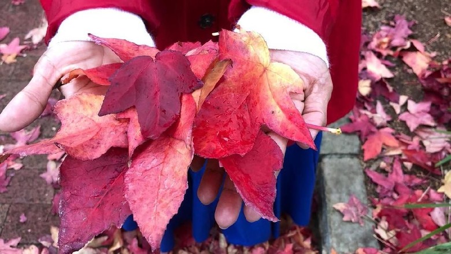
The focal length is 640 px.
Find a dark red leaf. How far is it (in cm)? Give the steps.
Position in the image: (151, 90)
Edge pixels: (99, 114), (189, 68)
Size in the image = sqrt((189 - 99)**2 + (114 - 68)**2) = 101 px
True size ~ 8.8 cm
Distance = focal length * true size / size in the image = 640 * 8.8 / 101 = 55.8 cm
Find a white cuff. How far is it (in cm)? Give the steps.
Position in the image: (103, 26)
Edge pixels: (60, 26), (144, 26)
Size in the image = 144 - 60 = 84 px
True size ~ 8.6 cm
Distance = focal length * true size / size in the image = 640 * 8.6 / 84 = 65.5 cm
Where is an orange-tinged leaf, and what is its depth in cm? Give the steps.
Position in the image: (161, 176)
Edge pixels: (143, 235), (188, 95)
Size in the image = sqrt((188 - 143)**2 + (235 - 95)**2) = 147 px
True size ~ 12.1 cm
Distance = focal length * true size / size in the image = 640 * 12.1 / 147 = 52.7 cm
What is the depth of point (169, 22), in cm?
73.9
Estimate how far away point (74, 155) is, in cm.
54.6
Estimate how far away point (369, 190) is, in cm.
93.2
